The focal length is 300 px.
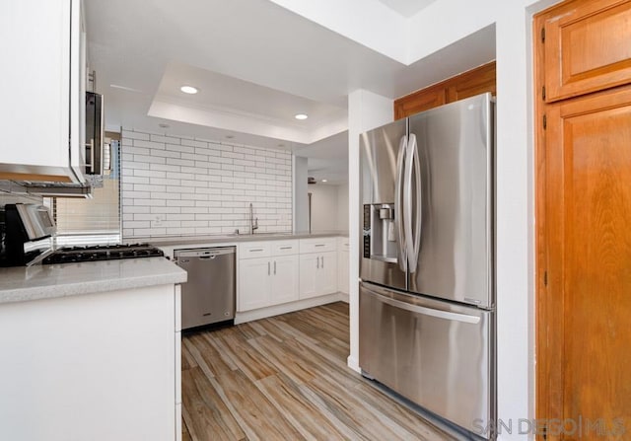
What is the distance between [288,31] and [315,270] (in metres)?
2.83

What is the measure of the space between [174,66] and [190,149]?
134 cm

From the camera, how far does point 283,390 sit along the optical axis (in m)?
2.03

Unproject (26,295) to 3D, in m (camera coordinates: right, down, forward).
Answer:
(-0.95, 0.25, 0.97)

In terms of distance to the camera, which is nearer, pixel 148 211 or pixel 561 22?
pixel 561 22

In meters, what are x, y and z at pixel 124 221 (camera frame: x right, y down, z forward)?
(-2.13, 0.01, 3.29)

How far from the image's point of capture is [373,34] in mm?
1802

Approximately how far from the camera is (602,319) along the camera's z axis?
4.13ft

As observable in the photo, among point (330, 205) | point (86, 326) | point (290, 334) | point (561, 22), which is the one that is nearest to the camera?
point (86, 326)

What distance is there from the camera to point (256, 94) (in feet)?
10.1

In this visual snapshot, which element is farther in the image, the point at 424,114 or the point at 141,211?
the point at 141,211

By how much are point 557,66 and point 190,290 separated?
3199 mm

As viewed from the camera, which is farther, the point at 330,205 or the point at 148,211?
the point at 330,205

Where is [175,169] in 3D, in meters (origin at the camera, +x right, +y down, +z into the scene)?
(-1.71, -0.62, 3.60)

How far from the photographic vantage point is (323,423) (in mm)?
1698

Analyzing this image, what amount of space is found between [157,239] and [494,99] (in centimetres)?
322

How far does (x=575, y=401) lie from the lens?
1329 mm

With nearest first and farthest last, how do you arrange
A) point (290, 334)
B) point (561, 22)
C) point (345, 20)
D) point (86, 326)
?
1. point (86, 326)
2. point (561, 22)
3. point (345, 20)
4. point (290, 334)

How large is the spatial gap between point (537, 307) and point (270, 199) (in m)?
3.52

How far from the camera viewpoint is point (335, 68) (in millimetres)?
2023

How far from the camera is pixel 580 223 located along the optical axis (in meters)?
1.32

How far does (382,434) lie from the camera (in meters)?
1.61

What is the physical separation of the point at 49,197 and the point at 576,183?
3.71 m
